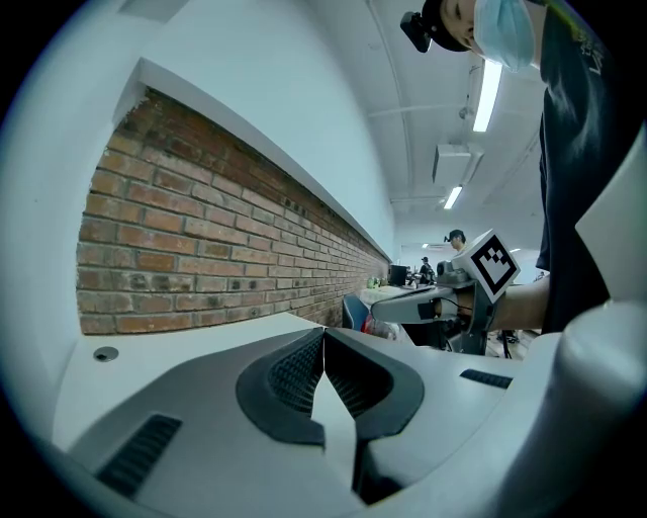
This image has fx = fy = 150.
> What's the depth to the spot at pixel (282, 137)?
48.7 centimetres
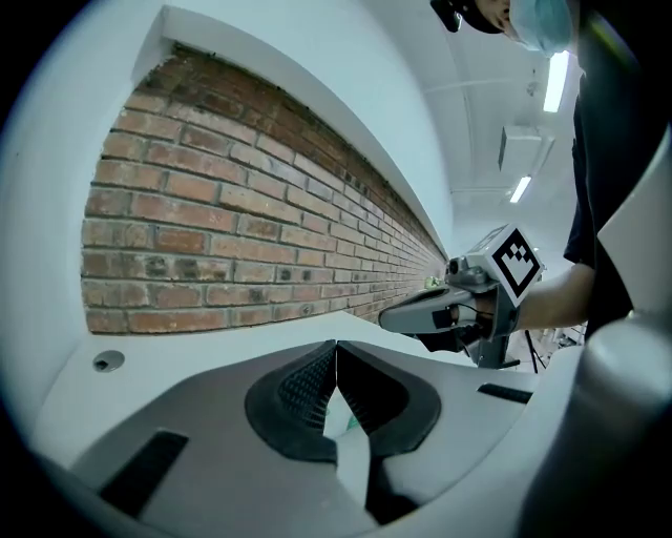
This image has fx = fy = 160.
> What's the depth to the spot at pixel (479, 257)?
14.0 centimetres
